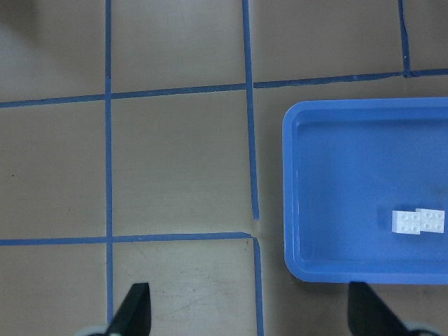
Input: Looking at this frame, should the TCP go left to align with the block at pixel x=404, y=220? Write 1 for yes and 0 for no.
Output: 0
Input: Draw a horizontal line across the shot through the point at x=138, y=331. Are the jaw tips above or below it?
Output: Above
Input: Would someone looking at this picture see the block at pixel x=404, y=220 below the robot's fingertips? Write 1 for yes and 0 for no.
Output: 0
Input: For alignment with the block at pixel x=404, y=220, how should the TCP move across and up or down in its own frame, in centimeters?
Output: 24.7 centimeters to the right and 5.0 centimeters down
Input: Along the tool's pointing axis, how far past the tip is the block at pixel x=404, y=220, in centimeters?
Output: About 30.3 centimeters
